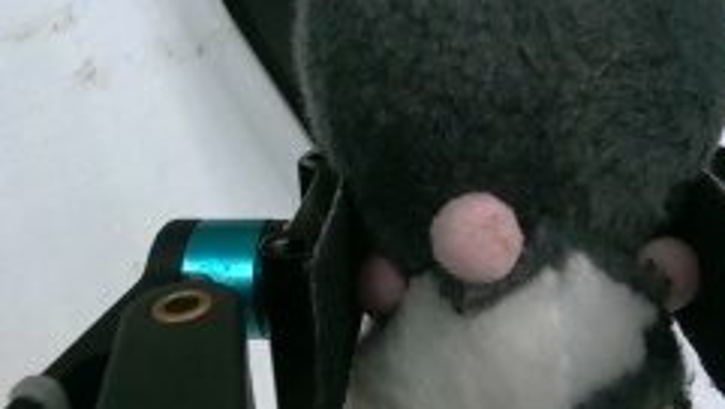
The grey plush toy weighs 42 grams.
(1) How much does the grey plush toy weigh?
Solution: The grey plush toy weighs 42 grams.
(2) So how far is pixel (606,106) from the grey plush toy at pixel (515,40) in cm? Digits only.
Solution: 1.2
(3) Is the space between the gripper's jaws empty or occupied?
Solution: It is occupied by a soft toy.
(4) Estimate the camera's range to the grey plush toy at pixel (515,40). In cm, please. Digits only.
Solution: 6.4
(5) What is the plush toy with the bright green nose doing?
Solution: The plush toy's nose is pink, not green, and the toy is between the gripper's jaws.
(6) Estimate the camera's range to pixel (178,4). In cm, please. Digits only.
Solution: 35.0
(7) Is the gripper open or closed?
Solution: The gripper is partly open, with its jaws on either side of the plush toy.
